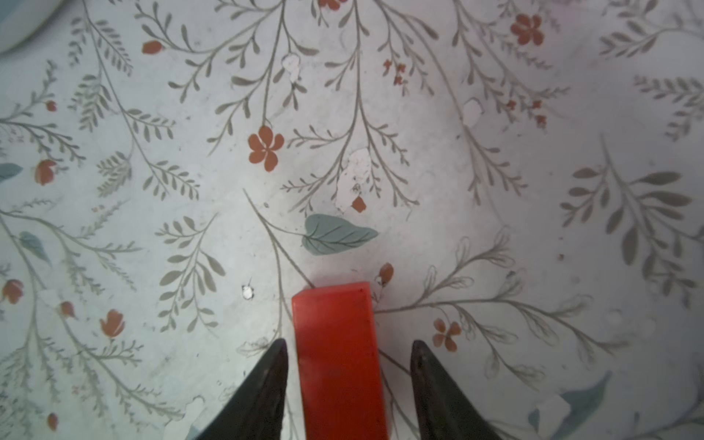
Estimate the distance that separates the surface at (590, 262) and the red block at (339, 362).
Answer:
10.6 cm
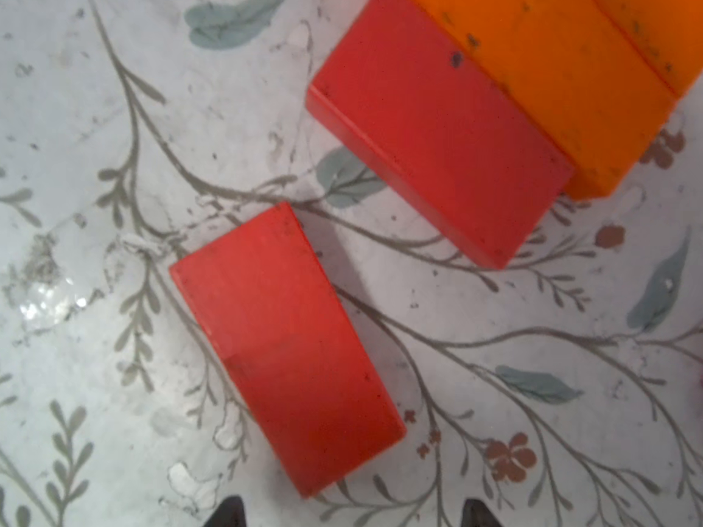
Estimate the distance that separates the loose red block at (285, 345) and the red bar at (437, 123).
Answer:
5.9 cm
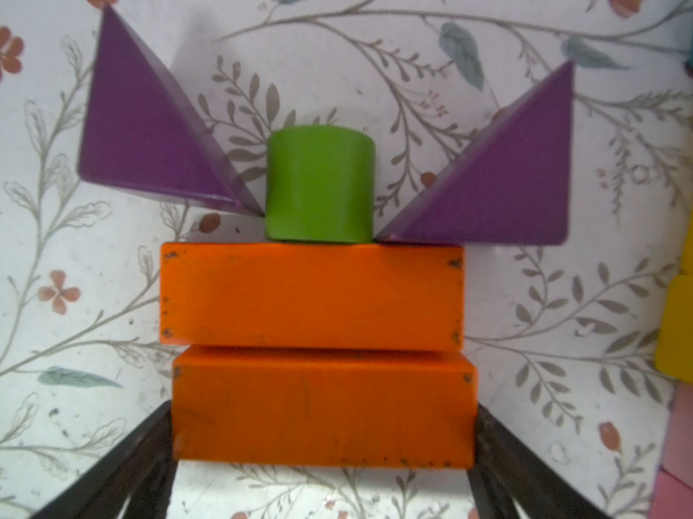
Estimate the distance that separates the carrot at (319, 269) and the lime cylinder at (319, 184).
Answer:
2.2 cm
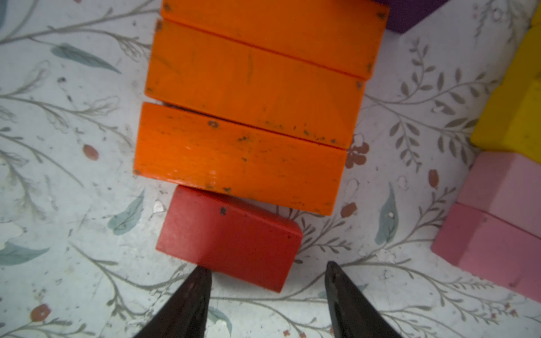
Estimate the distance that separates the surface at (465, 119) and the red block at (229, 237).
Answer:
13.4 cm
